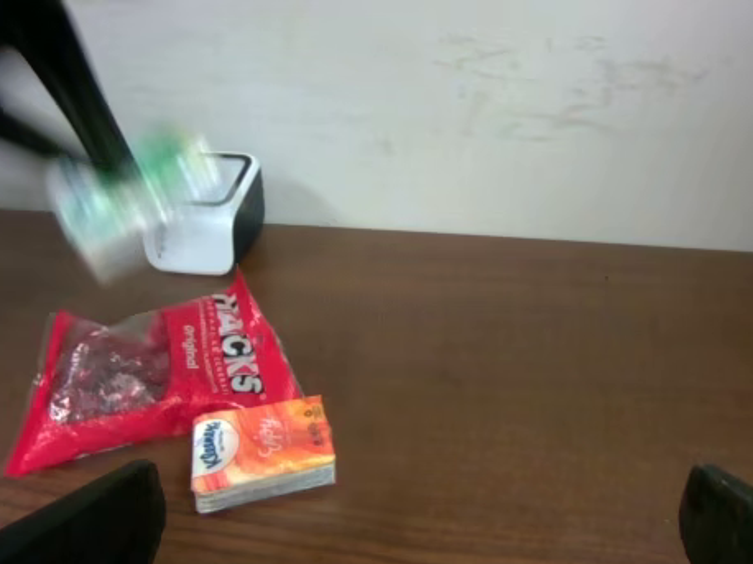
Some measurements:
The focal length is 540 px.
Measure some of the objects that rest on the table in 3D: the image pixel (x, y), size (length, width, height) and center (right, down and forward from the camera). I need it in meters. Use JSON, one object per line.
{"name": "orange tissue pack", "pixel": [283, 448], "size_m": [0.072, 0.044, 0.034], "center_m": [-0.063, 0.100, 0.305]}

